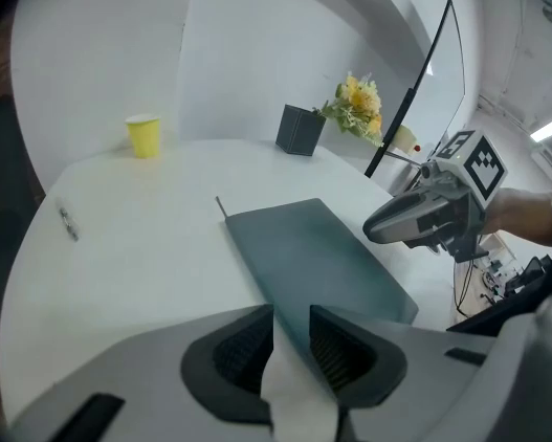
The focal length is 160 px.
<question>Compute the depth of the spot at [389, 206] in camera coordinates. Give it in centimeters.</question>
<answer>The spot at [389, 206] is at a depth of 20.2 centimeters.</answer>
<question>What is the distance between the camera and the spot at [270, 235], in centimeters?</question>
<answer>The spot at [270, 235] has a depth from the camera of 18.7 centimeters.</answer>
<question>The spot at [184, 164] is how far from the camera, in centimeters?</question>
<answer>The z-distance from the camera to the spot at [184, 164] is 27.0 centimeters.</answer>
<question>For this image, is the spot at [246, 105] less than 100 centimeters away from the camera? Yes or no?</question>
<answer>yes</answer>
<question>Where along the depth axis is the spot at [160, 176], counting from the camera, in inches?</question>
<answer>The depth of the spot at [160, 176] is 9.1 inches.</answer>
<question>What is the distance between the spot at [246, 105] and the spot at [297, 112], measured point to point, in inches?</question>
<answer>The segment joining the spot at [246, 105] and the spot at [297, 112] has a length of 10.5 inches.</answer>
